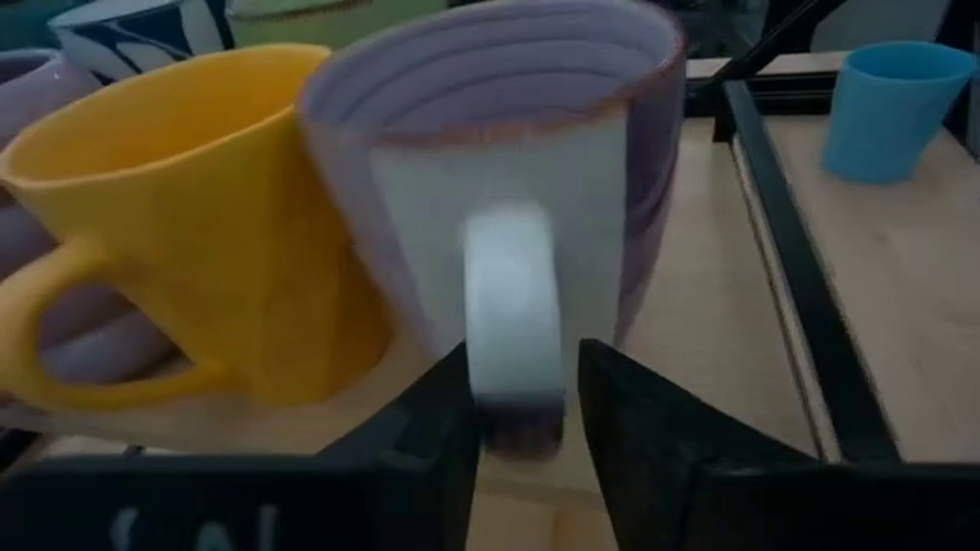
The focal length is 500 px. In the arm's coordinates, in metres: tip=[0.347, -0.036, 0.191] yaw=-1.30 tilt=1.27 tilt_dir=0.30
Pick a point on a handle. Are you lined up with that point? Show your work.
Handle: at (513, 312)
Spot straight below the gripper: (539, 367)
Gap right in the picture ≈ -0.003 m
Gap up in the picture ≈ -0.015 m (measured parallel to the ground, though from here the point appears above the landing spot)
Picture right, in the arm's axes = (cos(yaw), sin(yaw)) = (cos(-1.30), sin(-1.30)) = (0.267, -0.964)
Picture up, in the arm's axes = (-sin(yaw), cos(yaw)) = (0.964, 0.267)
Move = gap right * picture right + gap up * picture up = -0.003 * (0.267, -0.964) + (-0.015) * (0.964, 0.267) = (-0.015, -0.001) m
Target = tip + move = (0.347, -0.036) + (-0.015, -0.001) = (0.332, -0.037) m
Distance to move = sqrt((-0.015)^2 + (-0.001)^2) = 0.015 m
Lined up (within 0.02 m)? 0.015 < 0.02, so yes
